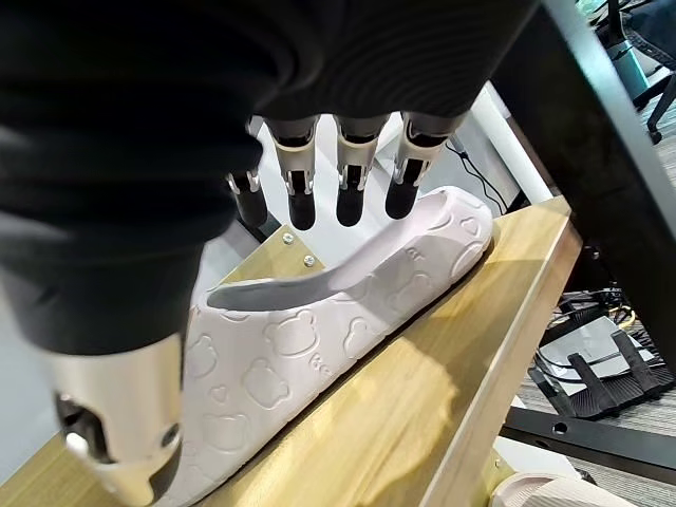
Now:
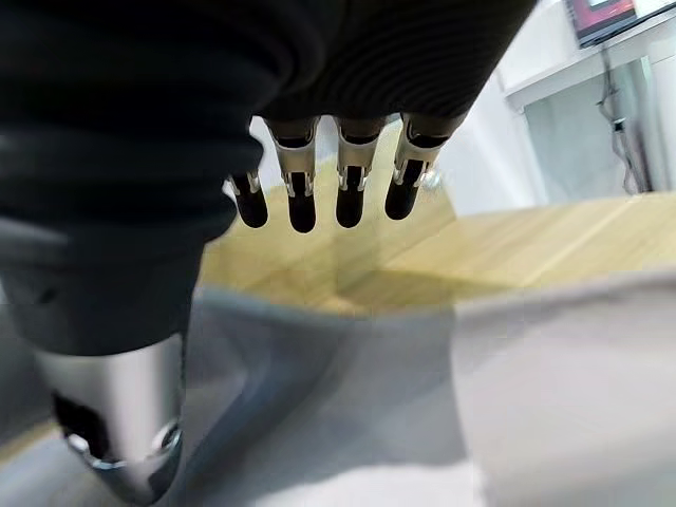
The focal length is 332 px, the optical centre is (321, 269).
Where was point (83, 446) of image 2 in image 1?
on the gripper
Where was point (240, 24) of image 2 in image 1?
on the gripper
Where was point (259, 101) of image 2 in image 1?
on the gripper
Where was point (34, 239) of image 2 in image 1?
on the gripper
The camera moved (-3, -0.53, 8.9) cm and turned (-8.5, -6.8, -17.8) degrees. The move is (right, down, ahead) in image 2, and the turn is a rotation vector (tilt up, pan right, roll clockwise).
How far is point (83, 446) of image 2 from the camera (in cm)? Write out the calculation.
Match in image 1: it moves with the camera, so can't triangulate
Estimated depth ≈ 6.7 cm
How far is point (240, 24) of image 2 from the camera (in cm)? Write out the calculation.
Match in image 1: it moves with the camera, so can't triangulate
Estimated depth ≈ 4.5 cm
